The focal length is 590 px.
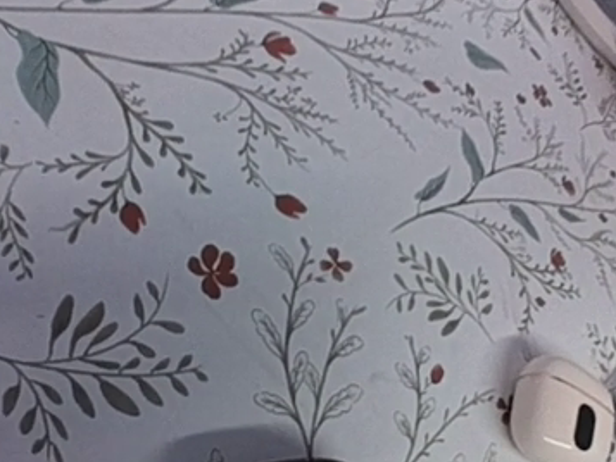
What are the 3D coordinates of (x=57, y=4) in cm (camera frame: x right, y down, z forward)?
(-9.3, -8.6, 19.7)

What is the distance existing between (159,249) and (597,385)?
0.593 ft

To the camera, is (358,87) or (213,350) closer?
(213,350)

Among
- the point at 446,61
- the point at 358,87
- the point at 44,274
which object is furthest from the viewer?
the point at 446,61

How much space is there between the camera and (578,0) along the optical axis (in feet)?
1.208

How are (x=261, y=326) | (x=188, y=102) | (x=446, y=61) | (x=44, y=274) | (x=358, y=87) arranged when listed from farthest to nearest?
(x=446, y=61), (x=358, y=87), (x=188, y=102), (x=261, y=326), (x=44, y=274)

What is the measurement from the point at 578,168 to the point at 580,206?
28mm

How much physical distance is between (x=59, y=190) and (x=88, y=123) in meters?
0.027

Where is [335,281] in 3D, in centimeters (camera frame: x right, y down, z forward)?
(1.0, 1.8, 20.5)

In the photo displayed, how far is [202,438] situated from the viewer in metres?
0.162

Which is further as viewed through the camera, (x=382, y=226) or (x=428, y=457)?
(x=382, y=226)

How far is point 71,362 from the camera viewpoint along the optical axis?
0.503 ft

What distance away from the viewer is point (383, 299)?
211mm

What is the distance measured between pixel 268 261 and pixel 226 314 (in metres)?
0.025

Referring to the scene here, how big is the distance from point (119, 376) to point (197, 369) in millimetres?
24

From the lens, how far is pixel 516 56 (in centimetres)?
32.7

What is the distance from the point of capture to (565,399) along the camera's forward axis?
0.670 ft

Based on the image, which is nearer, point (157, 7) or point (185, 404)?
point (185, 404)

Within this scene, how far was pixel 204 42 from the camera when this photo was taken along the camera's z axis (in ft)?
0.724

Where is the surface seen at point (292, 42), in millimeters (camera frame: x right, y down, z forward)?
(-7, -80, 242)

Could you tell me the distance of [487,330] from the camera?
0.230 metres

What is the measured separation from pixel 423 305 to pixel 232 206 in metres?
0.081

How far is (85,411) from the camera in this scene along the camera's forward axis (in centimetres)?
15.0
